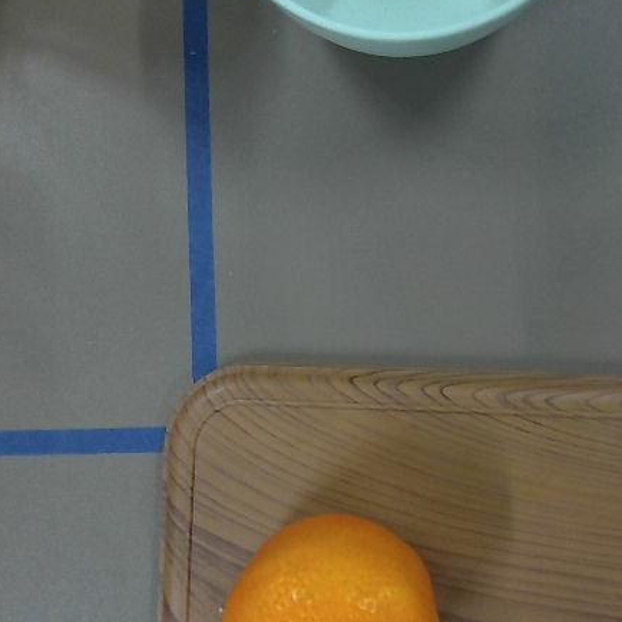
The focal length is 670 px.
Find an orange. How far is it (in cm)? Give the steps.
Location: (328, 585)
Edge pixels: (238, 581), (430, 581)
Apparent size = 430 - 238 = 192 px
Actual size ≈ 6.1 cm
Distance from the camera = focal length * actual size / apparent size = 670 * 6.1 / 192 = 21.3 cm
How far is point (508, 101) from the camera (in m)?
0.265
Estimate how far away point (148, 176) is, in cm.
27.0
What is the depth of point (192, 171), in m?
0.269
